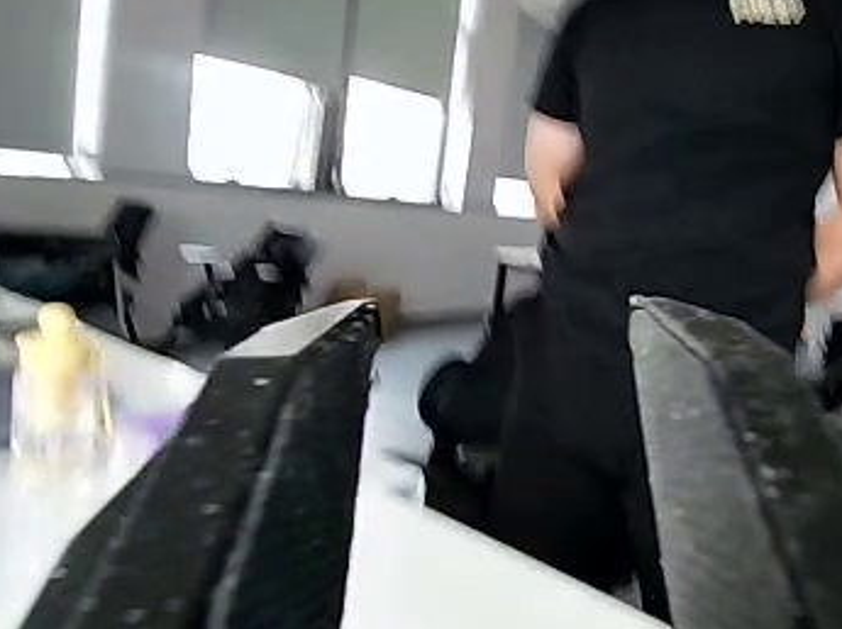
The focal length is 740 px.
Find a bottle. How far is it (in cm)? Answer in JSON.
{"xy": [59, 442], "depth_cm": 78.7}
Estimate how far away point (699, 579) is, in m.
0.07
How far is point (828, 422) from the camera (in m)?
0.07
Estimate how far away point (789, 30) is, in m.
0.84
